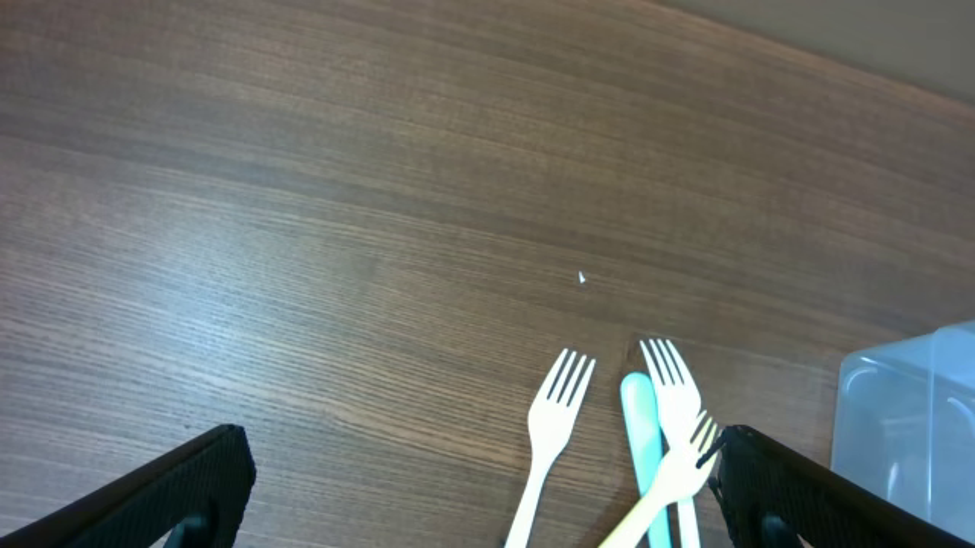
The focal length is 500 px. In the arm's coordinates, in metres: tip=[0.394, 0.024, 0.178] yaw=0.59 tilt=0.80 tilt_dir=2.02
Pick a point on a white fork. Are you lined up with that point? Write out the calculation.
White fork: at (556, 404)
Spot straight below the gripper: (437, 447)
Offset right in the picture ≈ 0.068 m
Offset up in the picture ≈ 0.024 m
Picture right, in the arm's axes = (cos(yaw), sin(yaw)) = (cos(0.59), sin(0.59)) = (0.831, 0.556)
Picture up, in the arm's axes = (-sin(yaw), cos(yaw)) = (-0.556, 0.831)
Move = offset right · picture right + offset up · picture up = 0.068 · (0.831, 0.556) + 0.024 · (-0.556, 0.831) = (0.043, 0.058) m
Target = tip + move = (0.394, 0.024) + (0.043, 0.058) = (0.437, 0.082) m
Length of the move = √(0.043² + 0.058²) = 0.072 m
Lined up (within 0.02 m)? 0.072 ≥ 0.02, so no
